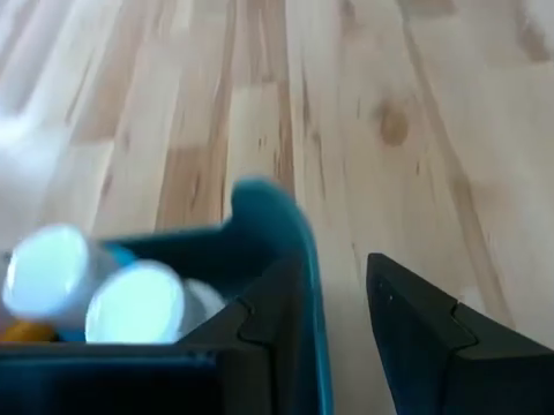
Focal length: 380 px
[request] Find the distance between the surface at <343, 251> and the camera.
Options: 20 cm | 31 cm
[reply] 20 cm
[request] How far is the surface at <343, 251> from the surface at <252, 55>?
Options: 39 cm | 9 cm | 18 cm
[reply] 18 cm
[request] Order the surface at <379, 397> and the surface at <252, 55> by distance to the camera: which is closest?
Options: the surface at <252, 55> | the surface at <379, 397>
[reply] the surface at <379, 397>
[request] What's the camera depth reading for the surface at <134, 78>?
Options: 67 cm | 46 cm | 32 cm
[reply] 32 cm
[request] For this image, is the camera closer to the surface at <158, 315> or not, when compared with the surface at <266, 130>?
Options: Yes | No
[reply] Yes
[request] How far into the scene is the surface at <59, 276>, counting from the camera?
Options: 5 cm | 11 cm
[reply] 11 cm
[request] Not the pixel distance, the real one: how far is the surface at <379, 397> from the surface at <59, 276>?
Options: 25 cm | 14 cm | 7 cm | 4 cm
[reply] 14 cm
